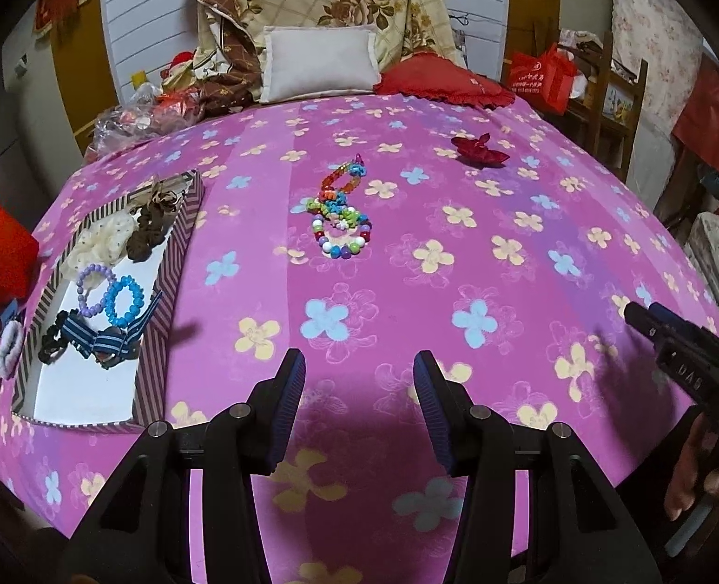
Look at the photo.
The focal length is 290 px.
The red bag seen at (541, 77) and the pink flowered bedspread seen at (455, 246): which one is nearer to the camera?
The pink flowered bedspread
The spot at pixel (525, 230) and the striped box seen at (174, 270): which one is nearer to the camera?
The striped box seen at (174, 270)
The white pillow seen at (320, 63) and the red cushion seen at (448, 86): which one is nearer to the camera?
The red cushion
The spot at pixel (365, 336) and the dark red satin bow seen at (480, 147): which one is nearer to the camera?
The spot at pixel (365, 336)
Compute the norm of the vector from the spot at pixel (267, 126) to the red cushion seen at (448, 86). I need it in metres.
~0.499 metres
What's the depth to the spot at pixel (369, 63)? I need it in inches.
~29.9 inches
